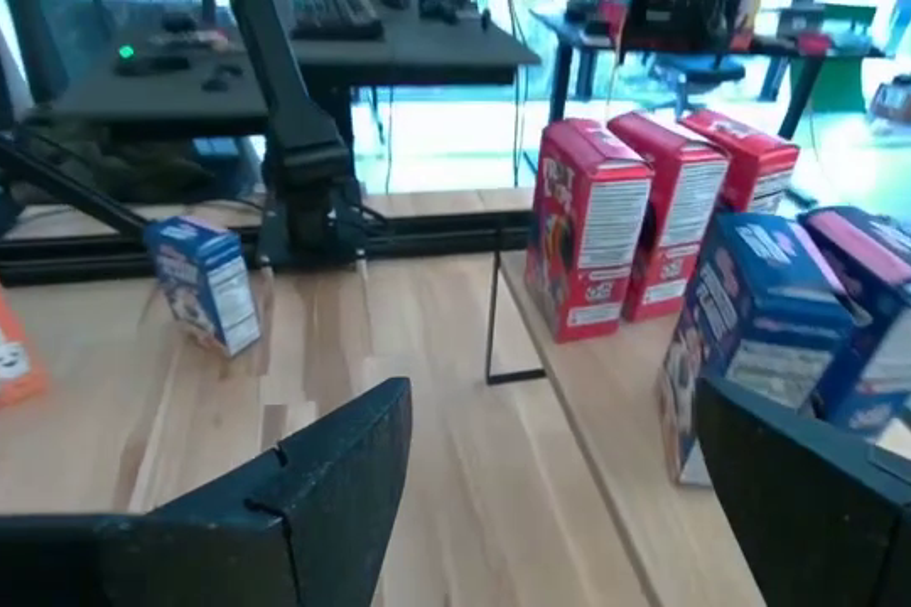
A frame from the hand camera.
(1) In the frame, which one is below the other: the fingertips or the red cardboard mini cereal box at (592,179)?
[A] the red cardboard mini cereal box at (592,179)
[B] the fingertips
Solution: B
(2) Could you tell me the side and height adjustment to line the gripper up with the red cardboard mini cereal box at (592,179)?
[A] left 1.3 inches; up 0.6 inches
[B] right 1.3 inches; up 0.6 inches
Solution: B
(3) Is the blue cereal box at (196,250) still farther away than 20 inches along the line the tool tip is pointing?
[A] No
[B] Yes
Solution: A
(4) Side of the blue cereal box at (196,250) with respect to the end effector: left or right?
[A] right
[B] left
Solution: B
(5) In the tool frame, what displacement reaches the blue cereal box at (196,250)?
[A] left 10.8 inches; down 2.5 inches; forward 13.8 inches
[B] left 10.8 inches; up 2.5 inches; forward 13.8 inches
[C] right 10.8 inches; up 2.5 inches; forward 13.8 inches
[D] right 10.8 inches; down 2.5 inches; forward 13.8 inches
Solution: A
